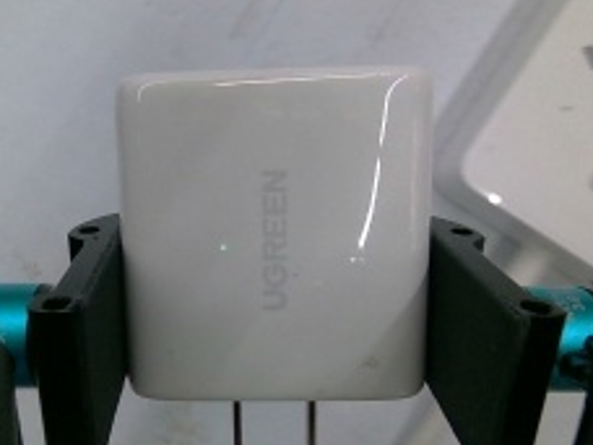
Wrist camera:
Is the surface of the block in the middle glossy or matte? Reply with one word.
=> Glossy
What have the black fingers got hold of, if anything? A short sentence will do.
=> They are gripping a white UGREEN charger by its sides.
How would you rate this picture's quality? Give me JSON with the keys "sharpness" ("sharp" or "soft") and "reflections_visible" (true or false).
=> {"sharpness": "soft", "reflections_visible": true}
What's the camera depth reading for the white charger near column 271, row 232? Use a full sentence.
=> In this image, the depth of the white charger near column 271, row 232 is roughly 8.4 cm.
